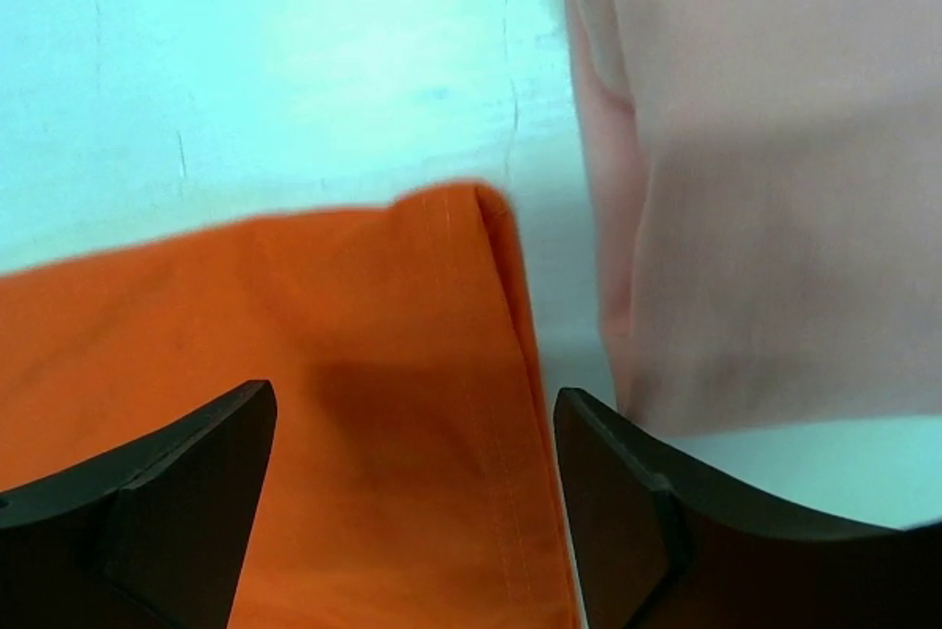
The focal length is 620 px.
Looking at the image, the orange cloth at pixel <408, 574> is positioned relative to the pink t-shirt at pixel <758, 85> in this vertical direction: down.
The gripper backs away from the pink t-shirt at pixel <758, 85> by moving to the left.
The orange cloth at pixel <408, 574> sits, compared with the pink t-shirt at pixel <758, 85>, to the left in the photo.
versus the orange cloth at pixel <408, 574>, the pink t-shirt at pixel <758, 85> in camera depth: closer
